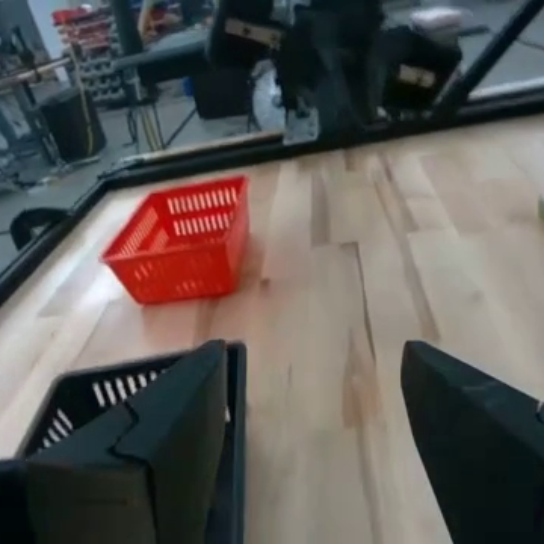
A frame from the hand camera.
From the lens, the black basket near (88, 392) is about twenty-eight centimetres away.
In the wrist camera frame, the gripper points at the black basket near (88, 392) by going down.
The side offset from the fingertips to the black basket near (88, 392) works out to eleven centimetres left.
